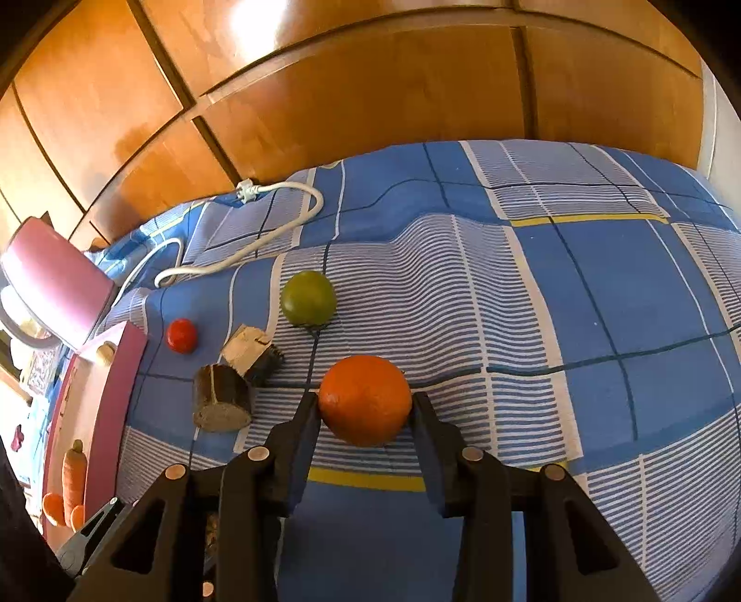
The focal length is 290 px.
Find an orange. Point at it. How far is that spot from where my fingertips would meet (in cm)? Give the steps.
Where the fingertips would meet: at (366, 401), depth ≈ 12.9 cm
Orange: at (365, 399), depth ≈ 10.3 cm
Forward = object depth - fingertip depth = 10.3 - 12.9 = -2.6 cm
Right of the fingertips ≈ -0.1 cm
Down from the fingertips ≈ -0.8 cm
Distance = sqrt(forward^2 + right^2 + down^2) = sqrt((-2.6)^2 + (-0.1)^2 + (-0.8)^2) = 2.7 cm
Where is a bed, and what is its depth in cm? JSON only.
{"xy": [602, 287], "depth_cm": 12.1}
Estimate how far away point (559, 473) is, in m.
0.060
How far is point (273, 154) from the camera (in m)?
0.301
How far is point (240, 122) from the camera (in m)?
0.262
